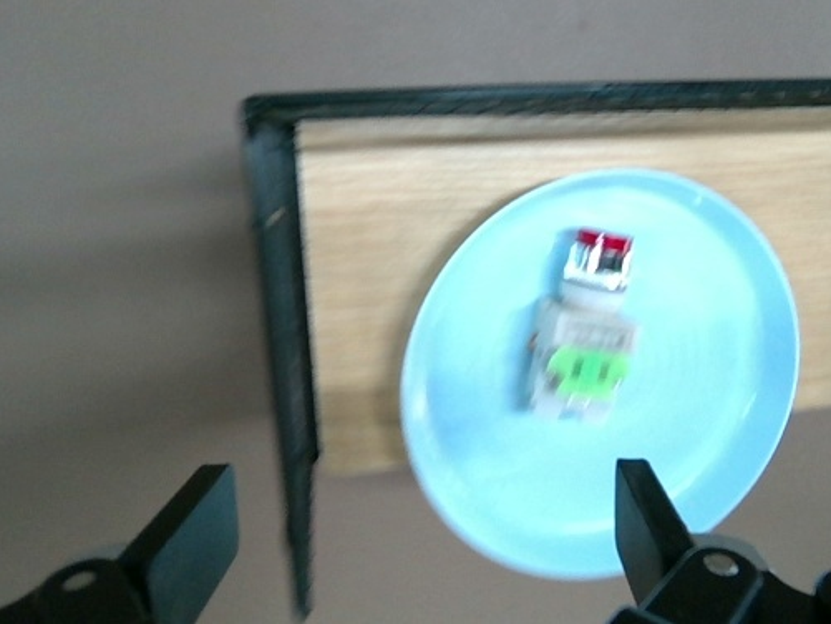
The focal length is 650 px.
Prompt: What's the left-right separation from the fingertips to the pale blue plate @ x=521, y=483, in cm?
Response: right 3.4

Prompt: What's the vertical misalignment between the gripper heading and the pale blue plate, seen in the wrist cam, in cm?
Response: down 6.5

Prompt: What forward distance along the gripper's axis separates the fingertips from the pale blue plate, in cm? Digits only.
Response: 12.8

